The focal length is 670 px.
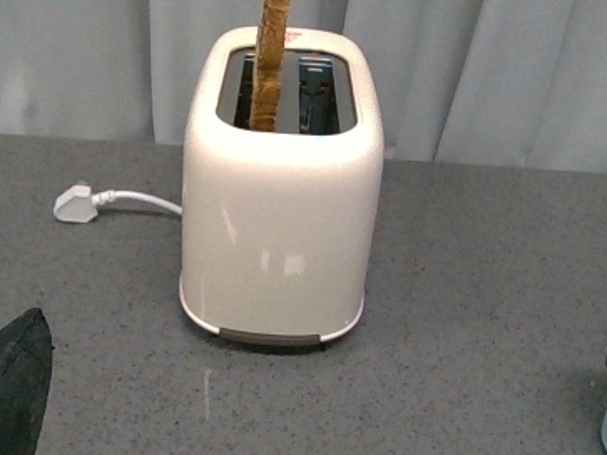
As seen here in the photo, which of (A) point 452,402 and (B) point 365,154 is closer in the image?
(B) point 365,154

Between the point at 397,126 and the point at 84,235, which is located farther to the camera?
the point at 397,126

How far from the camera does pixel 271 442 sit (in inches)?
16.45

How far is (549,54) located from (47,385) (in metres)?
0.65

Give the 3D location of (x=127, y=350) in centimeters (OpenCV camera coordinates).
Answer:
(-12.5, 8.7, 46.9)

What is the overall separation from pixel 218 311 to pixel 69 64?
0.37m

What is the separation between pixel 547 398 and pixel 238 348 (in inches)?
8.53

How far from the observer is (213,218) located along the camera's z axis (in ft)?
1.38

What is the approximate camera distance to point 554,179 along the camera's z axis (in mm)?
730

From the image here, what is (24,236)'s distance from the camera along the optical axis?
56.8 cm

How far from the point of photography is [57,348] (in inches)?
18.28

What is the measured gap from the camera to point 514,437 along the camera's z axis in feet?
1.44

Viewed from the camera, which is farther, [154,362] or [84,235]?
[84,235]

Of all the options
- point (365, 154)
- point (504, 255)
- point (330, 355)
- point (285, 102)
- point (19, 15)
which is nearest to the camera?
point (365, 154)

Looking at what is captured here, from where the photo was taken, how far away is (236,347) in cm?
48.2

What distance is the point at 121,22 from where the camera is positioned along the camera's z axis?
0.65 meters

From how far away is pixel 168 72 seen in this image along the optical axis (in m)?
0.68

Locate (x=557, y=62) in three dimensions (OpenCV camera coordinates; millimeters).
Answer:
(252, -164, 674)

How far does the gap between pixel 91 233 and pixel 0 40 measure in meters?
0.25

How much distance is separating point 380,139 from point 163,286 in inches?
8.52

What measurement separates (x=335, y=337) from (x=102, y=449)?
0.17m

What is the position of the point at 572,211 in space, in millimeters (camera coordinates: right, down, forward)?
(267, -16, 680)

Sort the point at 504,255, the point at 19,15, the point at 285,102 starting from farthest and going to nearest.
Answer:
1. the point at 19,15
2. the point at 504,255
3. the point at 285,102
